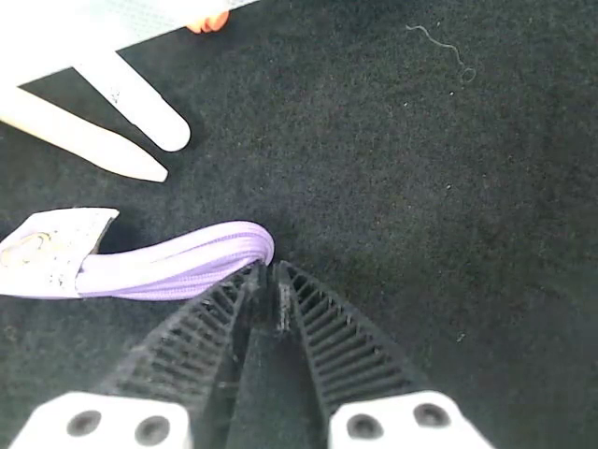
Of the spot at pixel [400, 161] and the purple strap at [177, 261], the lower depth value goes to the purple strap at [177, 261].
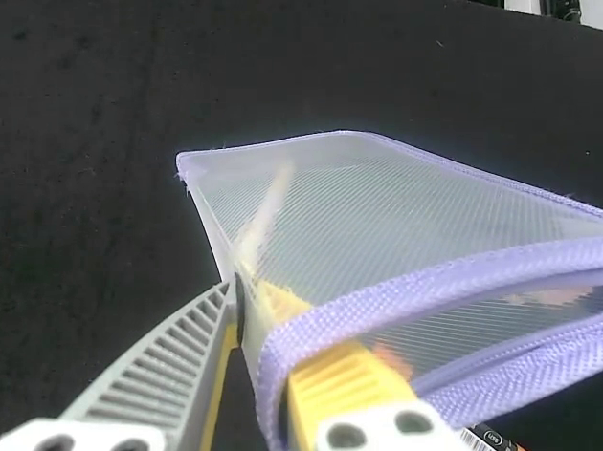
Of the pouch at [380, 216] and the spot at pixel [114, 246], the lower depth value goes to the pouch at [380, 216].
